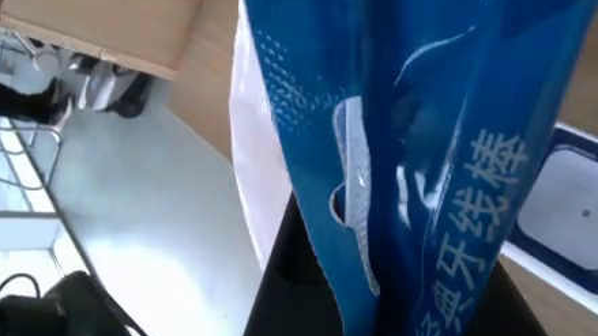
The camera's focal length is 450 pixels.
When you look at this picture and think about how far things are from the camera, which would you say is nearer, the point located at column 591, row 207 or pixel column 76, row 173? Answer in a sentence. -> Looking at the point located at column 591, row 207 and pixel column 76, row 173, what sits nearer the lens is the point located at column 591, row 207.
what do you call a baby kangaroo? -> a joey
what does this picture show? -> it's a close-up from a gripper camera of a glossy blue packet with white chinese characters, with a wooden surface and a pale floor behind it.
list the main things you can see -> blue packet, wooden surface, pale floor, shoes, cables, dark gripper
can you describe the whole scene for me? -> a shiny blue plastic packet with white chinese writing is right up close to the camera, with dark gripper parts around it. behind it there's a wooden surface with a white and dark blue item on it. off to the left is a pale floor with a bright reflection, some shoes and a few cables.
Compute the depth of pixel column 243, row 276 in camera coordinates. Answer in a sentence. -> In camera coordinates, pixel column 243, row 276 has a depth of 168 cm.
